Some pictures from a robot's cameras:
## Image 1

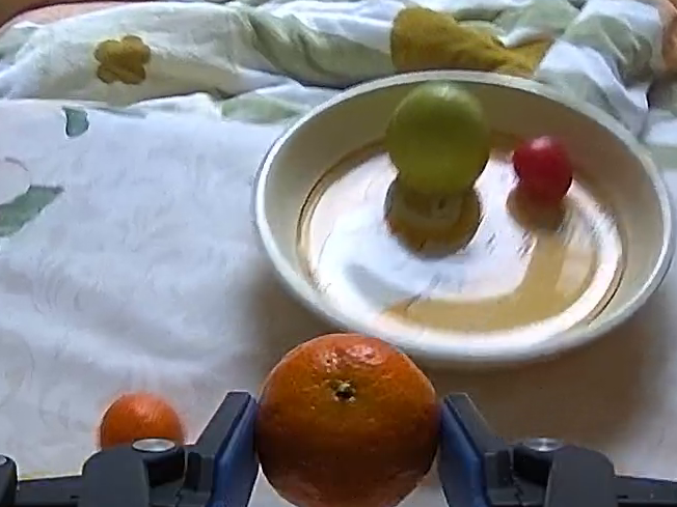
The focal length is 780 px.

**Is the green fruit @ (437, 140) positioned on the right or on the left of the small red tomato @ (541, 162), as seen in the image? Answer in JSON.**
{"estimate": "left"}

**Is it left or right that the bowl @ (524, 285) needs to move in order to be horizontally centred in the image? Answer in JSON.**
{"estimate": "left"}

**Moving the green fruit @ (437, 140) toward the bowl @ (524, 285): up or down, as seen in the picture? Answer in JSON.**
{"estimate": "down"}

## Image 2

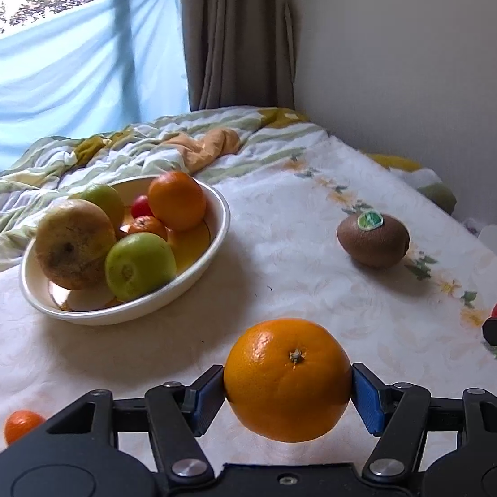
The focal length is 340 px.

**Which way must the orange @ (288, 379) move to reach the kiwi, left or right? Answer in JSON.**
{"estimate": "right"}

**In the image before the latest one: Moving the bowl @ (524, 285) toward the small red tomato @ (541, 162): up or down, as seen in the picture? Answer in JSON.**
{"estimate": "up"}

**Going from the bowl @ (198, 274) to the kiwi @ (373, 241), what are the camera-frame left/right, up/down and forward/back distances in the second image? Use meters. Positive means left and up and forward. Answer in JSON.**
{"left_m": -0.129, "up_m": 0.026, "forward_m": 0.018}

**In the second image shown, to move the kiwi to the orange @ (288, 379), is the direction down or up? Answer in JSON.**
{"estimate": "down"}

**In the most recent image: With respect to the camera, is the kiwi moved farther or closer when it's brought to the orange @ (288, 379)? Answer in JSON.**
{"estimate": "closer"}

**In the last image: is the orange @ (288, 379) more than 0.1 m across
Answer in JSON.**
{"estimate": false}

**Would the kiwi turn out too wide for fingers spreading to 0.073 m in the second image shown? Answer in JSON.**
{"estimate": false}

